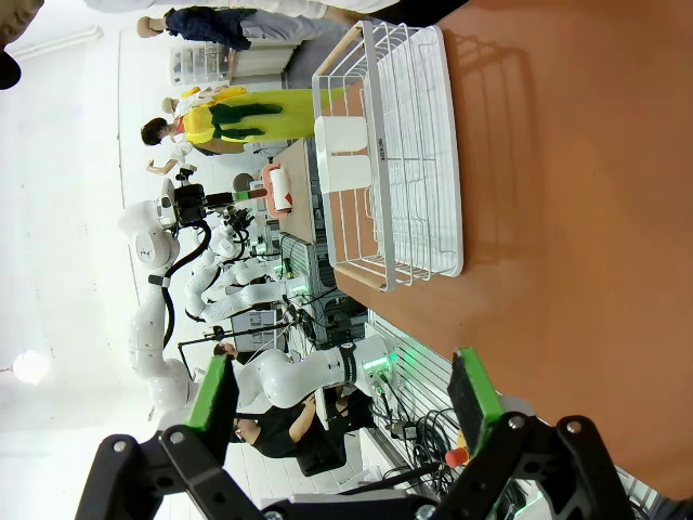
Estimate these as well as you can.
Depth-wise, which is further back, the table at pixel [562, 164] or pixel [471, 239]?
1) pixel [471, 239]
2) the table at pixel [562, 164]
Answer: 1)
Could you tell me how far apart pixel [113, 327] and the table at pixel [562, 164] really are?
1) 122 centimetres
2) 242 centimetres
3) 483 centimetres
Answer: 3)
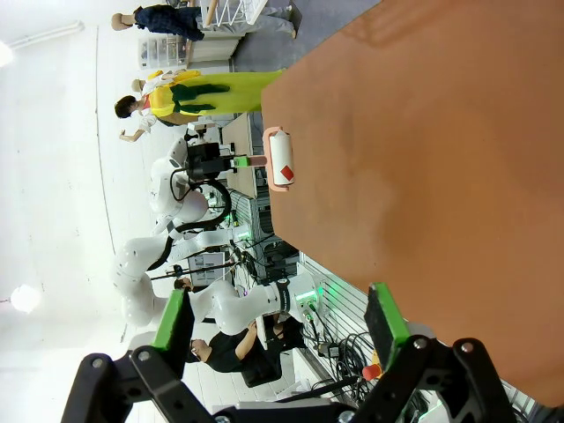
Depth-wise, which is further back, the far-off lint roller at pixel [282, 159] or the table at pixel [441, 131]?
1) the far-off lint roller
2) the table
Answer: 1)
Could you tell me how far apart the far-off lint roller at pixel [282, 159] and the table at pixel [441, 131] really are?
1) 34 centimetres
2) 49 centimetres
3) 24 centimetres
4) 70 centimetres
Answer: 1)
